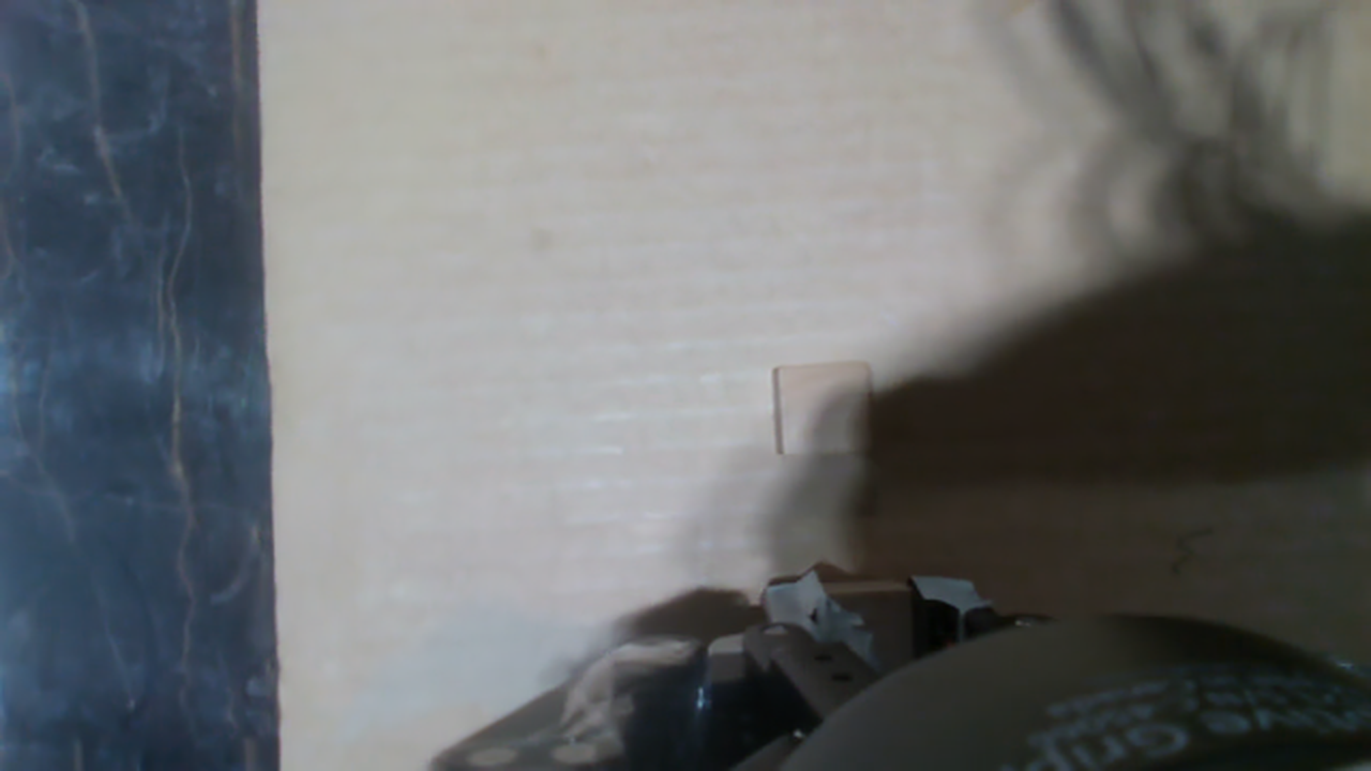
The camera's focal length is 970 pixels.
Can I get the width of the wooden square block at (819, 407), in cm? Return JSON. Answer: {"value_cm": 2.1}
